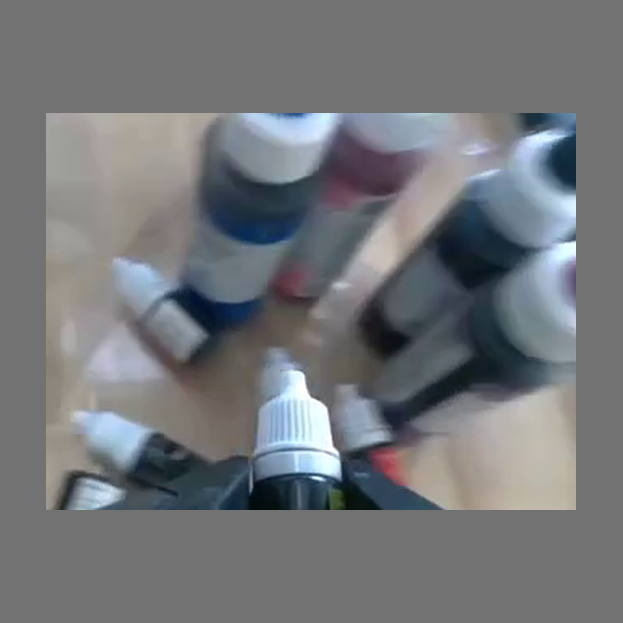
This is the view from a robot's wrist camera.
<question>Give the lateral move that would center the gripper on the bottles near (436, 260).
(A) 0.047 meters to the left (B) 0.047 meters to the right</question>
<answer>(B)</answer>
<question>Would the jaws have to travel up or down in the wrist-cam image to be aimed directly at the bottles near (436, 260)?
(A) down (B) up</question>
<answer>(B)</answer>
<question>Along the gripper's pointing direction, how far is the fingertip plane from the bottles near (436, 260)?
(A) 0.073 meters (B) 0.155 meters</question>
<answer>(A)</answer>
